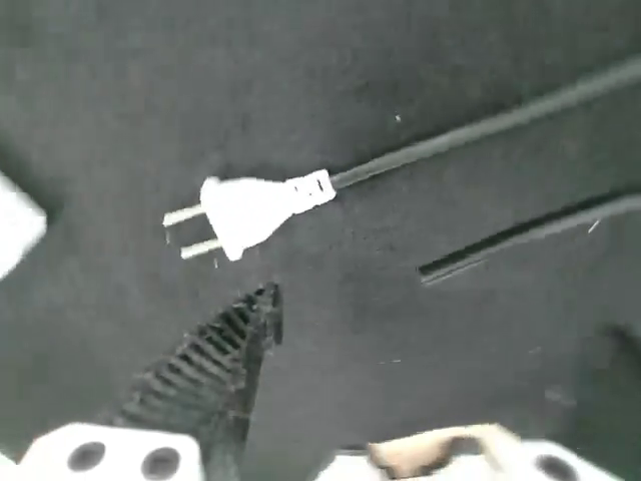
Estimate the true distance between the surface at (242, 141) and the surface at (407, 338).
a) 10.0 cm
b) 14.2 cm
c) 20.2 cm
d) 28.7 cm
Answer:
a)
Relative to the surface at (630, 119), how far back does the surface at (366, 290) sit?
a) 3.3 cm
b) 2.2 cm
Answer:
a)
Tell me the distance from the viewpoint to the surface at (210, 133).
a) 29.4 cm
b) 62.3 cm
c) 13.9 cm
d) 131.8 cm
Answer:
c)
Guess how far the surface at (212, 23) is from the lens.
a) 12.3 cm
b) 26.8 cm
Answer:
a)
